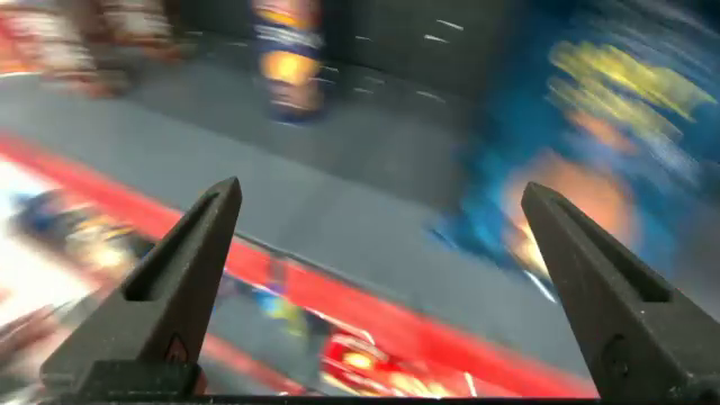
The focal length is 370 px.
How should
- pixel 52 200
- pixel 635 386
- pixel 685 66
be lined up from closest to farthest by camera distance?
1. pixel 635 386
2. pixel 685 66
3. pixel 52 200

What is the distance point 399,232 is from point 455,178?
0.359 feet

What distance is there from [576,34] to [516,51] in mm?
51

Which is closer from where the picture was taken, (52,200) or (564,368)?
(564,368)

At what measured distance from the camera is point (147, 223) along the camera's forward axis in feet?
1.289

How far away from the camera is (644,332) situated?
71 mm

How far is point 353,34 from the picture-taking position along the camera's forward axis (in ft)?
1.554

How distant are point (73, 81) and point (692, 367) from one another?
0.661 metres

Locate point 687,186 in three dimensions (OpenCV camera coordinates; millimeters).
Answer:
(244, -11, 278)

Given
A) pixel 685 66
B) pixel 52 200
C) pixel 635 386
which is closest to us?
pixel 635 386

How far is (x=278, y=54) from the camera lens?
420 mm

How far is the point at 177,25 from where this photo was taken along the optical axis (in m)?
0.589

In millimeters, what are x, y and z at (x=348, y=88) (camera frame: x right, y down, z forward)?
(-18, -161, 534)

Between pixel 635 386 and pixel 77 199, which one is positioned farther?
pixel 77 199

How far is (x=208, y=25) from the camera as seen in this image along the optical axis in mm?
568

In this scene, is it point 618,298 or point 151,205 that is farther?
point 151,205

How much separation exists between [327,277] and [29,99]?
20.14 inches

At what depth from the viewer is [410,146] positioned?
472mm

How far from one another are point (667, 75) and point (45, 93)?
2.343ft

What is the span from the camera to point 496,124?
1.079 ft

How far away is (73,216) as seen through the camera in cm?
41.4

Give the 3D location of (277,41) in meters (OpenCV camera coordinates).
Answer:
(-0.092, -0.176, 0.409)

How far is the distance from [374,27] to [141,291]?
17.58 inches
